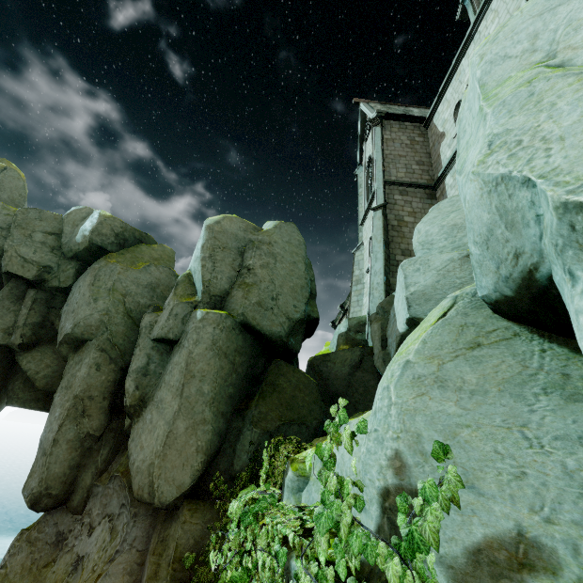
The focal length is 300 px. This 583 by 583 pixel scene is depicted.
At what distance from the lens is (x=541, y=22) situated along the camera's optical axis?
244 centimetres

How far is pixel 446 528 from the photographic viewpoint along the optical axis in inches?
80.3

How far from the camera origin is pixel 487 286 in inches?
96.4

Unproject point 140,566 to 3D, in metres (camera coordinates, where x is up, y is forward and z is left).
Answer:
(-6.28, 6.94, 3.45)

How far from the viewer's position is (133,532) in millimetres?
7304

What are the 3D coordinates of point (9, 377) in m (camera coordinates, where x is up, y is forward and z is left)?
(-3.27, 11.48, 10.74)

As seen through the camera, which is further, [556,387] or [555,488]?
[556,387]

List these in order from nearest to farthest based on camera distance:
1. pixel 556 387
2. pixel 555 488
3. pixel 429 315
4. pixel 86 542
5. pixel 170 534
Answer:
1. pixel 555 488
2. pixel 556 387
3. pixel 429 315
4. pixel 170 534
5. pixel 86 542

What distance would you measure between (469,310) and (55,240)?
45.7 feet

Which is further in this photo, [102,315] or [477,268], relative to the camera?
[102,315]

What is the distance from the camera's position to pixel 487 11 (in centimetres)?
1352

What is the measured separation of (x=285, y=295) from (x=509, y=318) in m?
7.88

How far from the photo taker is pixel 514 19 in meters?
2.73

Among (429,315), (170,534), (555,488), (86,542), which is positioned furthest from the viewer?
(86,542)

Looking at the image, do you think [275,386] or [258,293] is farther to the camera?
[258,293]

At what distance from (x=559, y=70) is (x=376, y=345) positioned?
9.29 m

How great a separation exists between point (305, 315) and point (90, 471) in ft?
25.6

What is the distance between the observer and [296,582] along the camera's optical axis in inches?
97.0

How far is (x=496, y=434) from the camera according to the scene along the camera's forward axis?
6.92 ft

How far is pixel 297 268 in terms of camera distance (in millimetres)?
11195

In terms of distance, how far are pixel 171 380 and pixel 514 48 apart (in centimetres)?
864

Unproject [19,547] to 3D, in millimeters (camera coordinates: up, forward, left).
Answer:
(-6824, 8075, 7256)

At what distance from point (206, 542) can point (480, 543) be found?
698cm
